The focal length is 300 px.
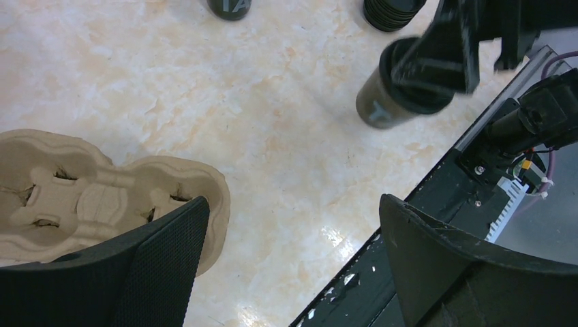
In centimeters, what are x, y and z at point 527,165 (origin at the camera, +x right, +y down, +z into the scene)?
(39.1, 0.4, 48.7)

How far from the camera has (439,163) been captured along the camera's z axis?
45.4 cm

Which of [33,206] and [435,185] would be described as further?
[435,185]

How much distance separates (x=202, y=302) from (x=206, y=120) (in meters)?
0.22

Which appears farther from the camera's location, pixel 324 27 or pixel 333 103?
pixel 324 27

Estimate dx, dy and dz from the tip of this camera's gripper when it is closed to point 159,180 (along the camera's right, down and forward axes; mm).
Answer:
(-130, -3, 135)

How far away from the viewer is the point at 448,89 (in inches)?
9.69

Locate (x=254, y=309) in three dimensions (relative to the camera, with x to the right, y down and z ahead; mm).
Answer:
(-43, 161, 323)

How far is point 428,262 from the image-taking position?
9.5cm

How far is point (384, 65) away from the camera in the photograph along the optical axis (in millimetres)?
300

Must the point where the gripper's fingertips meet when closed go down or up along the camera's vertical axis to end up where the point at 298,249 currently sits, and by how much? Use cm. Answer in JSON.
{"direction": "down", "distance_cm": 8.5}

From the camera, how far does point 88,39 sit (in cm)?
38.5

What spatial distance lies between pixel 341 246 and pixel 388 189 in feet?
0.36

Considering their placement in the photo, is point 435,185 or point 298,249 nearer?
point 298,249

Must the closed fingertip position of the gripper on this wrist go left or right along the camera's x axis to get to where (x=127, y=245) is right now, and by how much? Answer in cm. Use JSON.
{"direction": "left", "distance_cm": 4.7}

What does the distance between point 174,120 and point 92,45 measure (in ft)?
0.49

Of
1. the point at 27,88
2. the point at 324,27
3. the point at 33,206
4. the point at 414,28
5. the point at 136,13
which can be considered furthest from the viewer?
the point at 414,28

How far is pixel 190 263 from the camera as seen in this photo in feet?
0.40

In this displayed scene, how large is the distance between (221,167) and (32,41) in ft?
0.94

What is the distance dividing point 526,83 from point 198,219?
0.68m

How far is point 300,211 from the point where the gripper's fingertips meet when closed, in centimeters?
22.8

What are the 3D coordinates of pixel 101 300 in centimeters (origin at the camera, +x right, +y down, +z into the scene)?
(-4.4, 3.1, 6.6)

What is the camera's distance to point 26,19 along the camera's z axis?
14.75 inches

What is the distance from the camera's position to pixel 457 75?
236 millimetres

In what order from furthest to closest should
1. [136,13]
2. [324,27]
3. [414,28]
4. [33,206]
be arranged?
[414,28] → [324,27] → [136,13] → [33,206]

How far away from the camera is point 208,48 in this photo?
424 mm

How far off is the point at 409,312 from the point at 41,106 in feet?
1.41
